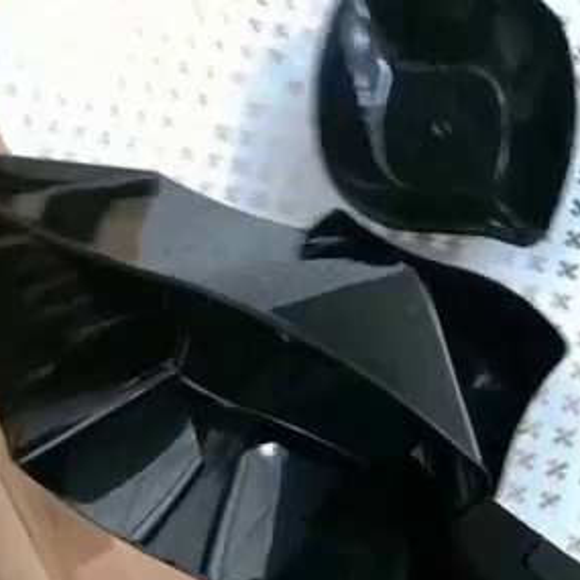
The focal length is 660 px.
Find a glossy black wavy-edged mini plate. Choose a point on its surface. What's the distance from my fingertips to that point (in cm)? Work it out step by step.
Where the fingertips would meet: pixel (412, 478), depth ≈ 10.9 cm
Glossy black wavy-edged mini plate: pixel (444, 90), depth ≈ 21.3 cm
Ahead = object depth - fingertip depth = 21.3 - 10.9 = 10.4 cm
Right of the fingertips ≈ 2.1 cm
Down from the fingertips ≈ -10.8 cm
Total distance = √(ahead² + right² + down²) = √(10.4² + 2.1² + (-10.8)²) = 15.1 cm
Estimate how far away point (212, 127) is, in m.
0.248
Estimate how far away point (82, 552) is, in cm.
37.6
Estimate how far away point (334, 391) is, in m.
0.096
